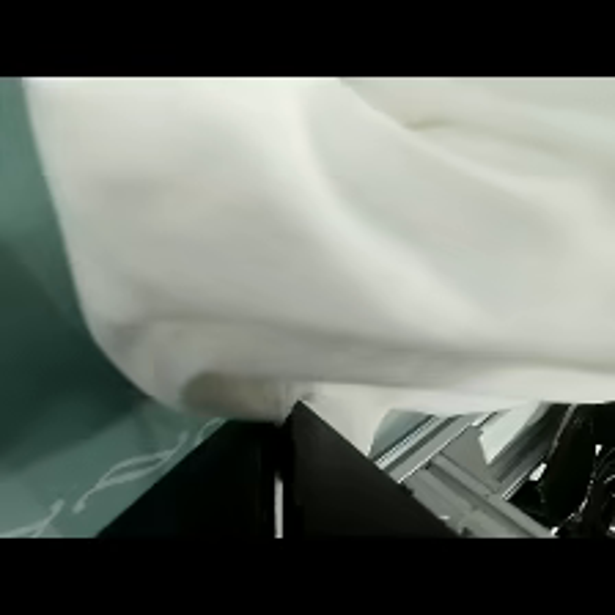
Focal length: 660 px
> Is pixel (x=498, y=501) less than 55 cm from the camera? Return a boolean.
True
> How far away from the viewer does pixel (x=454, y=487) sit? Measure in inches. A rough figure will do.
11 in.
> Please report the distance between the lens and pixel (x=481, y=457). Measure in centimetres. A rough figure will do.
29 cm.
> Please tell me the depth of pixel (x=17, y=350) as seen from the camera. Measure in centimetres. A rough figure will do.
12 cm.
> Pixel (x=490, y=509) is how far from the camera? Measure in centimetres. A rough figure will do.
27 cm.
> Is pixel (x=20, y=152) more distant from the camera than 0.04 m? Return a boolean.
True
